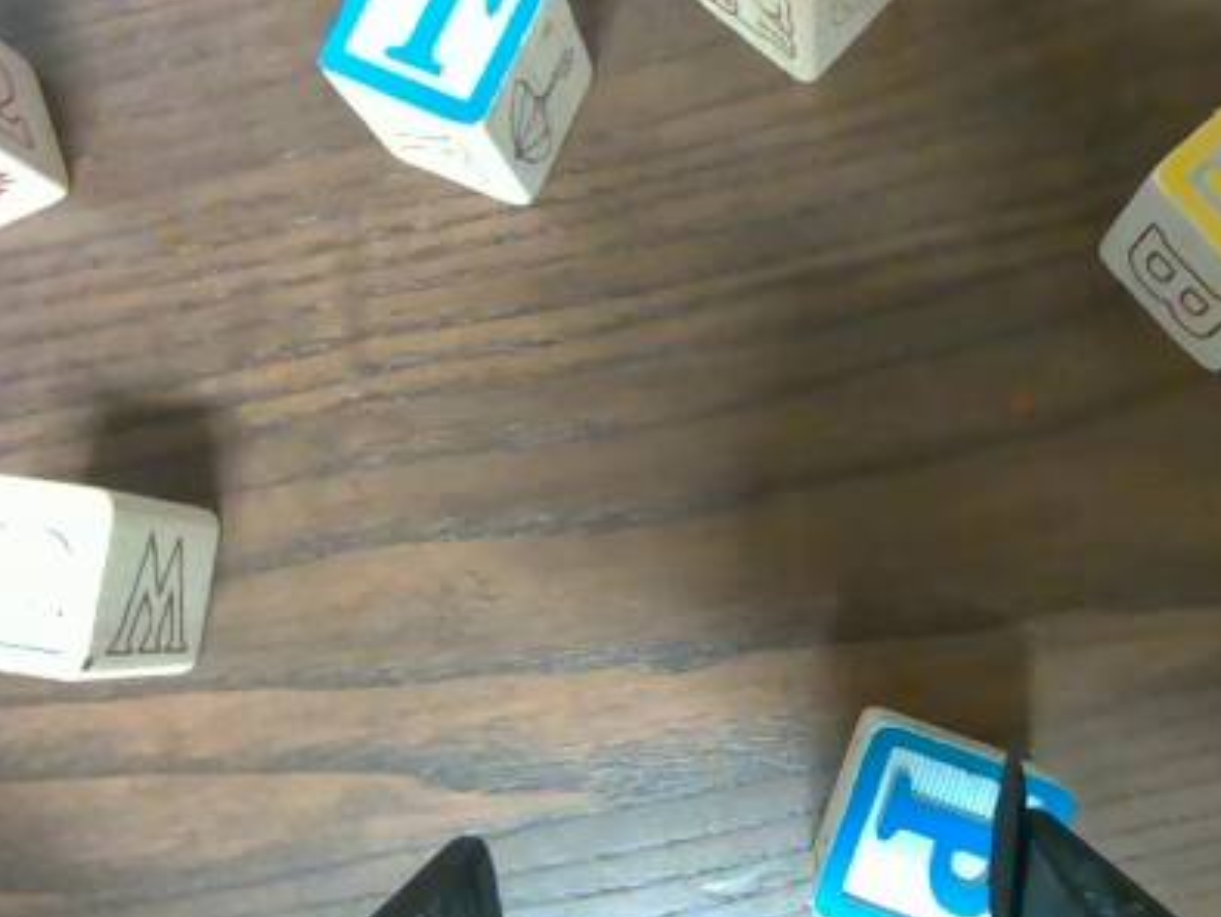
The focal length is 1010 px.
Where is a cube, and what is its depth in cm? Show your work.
Position in the image: (66, 580)
Opposite edges: (50, 675), (79, 489)
Size in pixels = √((79 - 50)² + (675 - 489)²) = 188 px
Physical size ≈ 2.9 cm
Depth = focal length × physical size / size in pixels = 1010 × 2.9 / 188 = 15.6 cm
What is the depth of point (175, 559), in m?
0.171
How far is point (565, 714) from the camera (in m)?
0.176
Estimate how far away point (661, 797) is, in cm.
17.4
